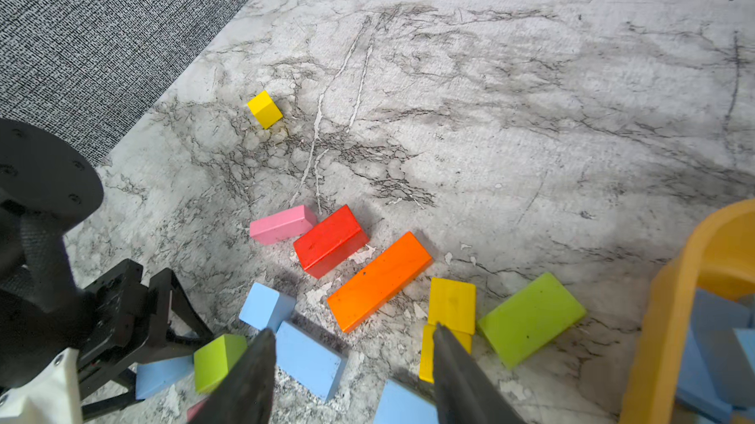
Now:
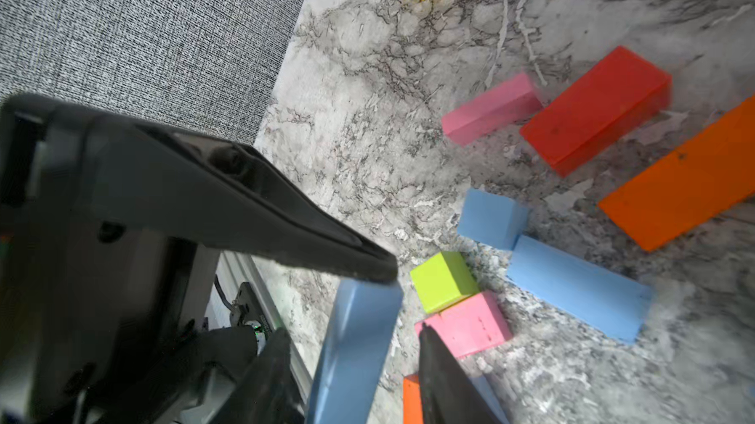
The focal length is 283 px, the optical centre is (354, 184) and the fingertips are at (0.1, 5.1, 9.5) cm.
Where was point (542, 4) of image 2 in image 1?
[328, 162]
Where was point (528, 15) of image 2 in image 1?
[320, 166]
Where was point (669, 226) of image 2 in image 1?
[354, 316]
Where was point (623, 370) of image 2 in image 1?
[324, 422]
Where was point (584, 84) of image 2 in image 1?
[329, 221]
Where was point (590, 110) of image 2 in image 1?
[327, 238]
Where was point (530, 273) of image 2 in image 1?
[283, 351]
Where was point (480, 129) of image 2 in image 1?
[277, 236]
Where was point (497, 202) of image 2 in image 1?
[270, 294]
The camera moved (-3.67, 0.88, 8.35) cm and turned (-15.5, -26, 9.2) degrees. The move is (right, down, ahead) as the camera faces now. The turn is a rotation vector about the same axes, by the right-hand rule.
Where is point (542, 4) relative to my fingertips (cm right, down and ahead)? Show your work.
In image 1: (328, 162)
Lens distortion: small
With the camera's turn undone = (328, 162) rotated by (15.5, 26, -9.2) degrees = (453, 70)
Shift in x = 453 − 542 = -89 px
Pixels from centre = 453 − 354 = 99 px
Depth = (focal length × move right − pixels from centre × move ahead) / shift = (283 × (-3.67) − 99 × 8.35) / (-89) = (-1038.61 − 826.65) / (-89) = -1865.26 / (-89) = 21.0 cm
Right of the camera ≈ 14.0 cm
Down from the camera ≈ -12.5 cm
From the fingertips = (right, down, depth) − fingertips = (14.0, -12.5, 21.0) − (0.1, 5.1, 9.5) = (13.9, -17.6, 11.5) cm
Between the fingers? no
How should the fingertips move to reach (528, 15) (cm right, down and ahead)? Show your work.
In image 1: (320, 166)
Lens distortion: small
With the camera's turn undone = (320, 166) rotated by (15.5, 26, -9.2) degrees = (445, 77)
Shift in x = 445 − 528 = -83 px
Pixels from centre = 445 − 354 = 91 px
Depth = (focal length × move right − pixels from centre × move ahead) / shift = (283 × (-3.67) − 91 × 8.35) / (-83) = (-1038.61 − 759.85) / (-83) = -1798.46 / (-83) = 21.7 cm
Right of the camera ≈ 13.4 cm
Down from the camera ≈ -12.1 cm
From the fingertips = (right, down, depth) − fingertips = (13.4, -12.1, 21.7) − (0.1, 5.1, 9.5) = (13.3, -17.2, 12.2) cm
Between the fingers? no
